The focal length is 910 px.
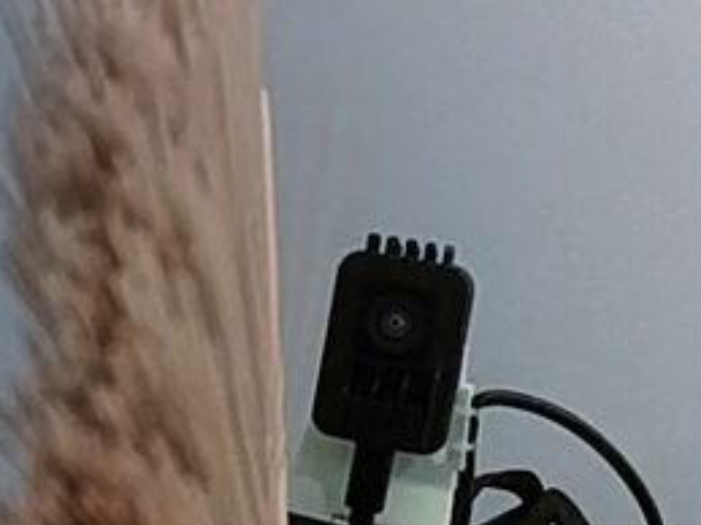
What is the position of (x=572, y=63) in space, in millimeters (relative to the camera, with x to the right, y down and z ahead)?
(169, -150, 670)

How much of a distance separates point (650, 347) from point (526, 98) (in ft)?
0.70

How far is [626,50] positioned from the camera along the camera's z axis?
0.67 meters

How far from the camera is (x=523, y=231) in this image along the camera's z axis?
2.236 ft

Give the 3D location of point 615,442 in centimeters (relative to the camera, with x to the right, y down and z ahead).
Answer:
(21.0, 13.9, 69.1)

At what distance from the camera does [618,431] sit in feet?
2.26

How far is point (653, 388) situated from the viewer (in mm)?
686

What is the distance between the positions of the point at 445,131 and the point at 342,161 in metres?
0.08

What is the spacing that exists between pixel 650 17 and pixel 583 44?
0.06 metres

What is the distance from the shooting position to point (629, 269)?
68.0 centimetres

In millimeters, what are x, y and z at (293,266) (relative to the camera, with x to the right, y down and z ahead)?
(-43, 3, 689)

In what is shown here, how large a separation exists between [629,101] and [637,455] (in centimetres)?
27.3

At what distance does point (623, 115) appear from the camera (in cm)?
67.1

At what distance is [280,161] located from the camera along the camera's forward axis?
2.246 ft

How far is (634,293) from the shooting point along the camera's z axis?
68.1cm

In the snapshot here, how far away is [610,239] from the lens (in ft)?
2.23
